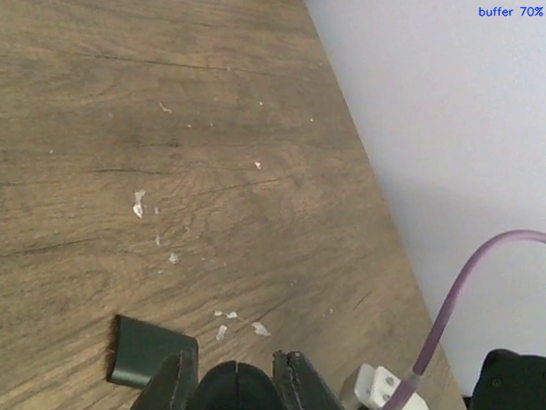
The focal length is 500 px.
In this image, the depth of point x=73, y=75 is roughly 33.2 centimeters.
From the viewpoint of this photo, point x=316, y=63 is 73.2 centimeters away.
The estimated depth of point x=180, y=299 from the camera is 34.6 centimeters.
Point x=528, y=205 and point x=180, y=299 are 57.8 centimeters apart.
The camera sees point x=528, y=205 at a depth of 73.2 centimeters.
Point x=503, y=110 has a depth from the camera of 72.8 centimeters.
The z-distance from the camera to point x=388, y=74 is 78.9 centimeters.
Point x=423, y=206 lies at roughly 79.3 centimeters from the camera.
